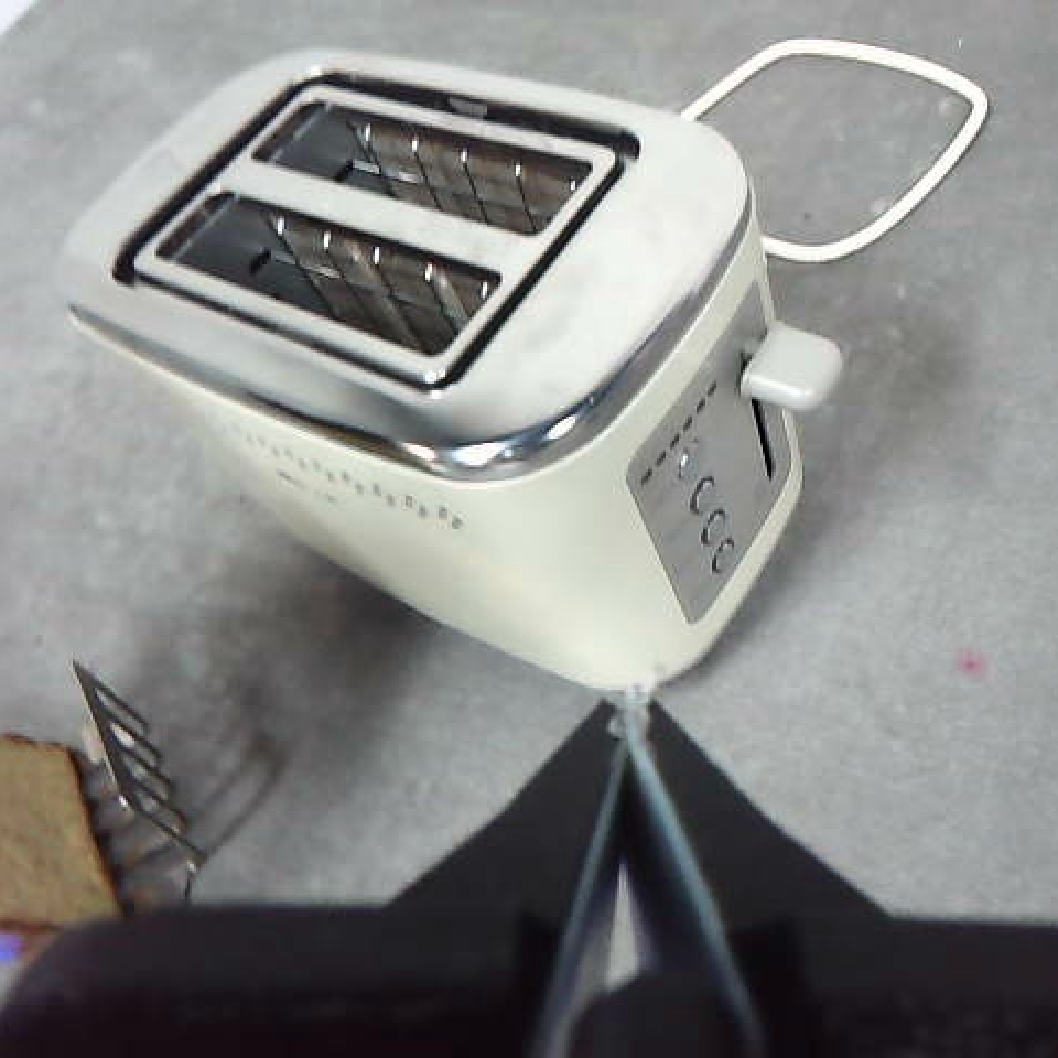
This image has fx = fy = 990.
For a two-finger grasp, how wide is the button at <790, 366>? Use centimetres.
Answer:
Maybe 2.8 centimetres.
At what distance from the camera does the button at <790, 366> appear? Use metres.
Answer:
Depth: 0.321 metres.
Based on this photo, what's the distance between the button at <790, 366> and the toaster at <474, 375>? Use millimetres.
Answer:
Somewhere around 102 millimetres.
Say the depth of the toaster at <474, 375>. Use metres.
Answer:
0.288 metres or so.
